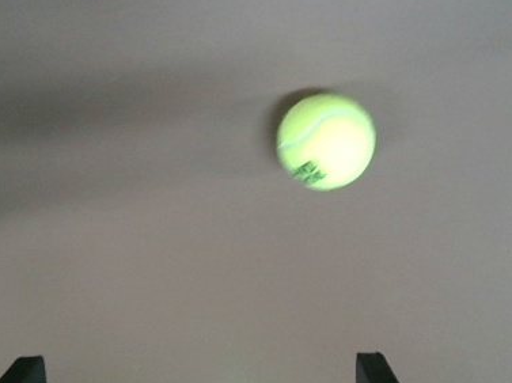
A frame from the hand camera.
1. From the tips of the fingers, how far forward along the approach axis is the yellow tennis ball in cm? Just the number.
19.3
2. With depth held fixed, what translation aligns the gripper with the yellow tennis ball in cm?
right: 7.3 and up: 5.9
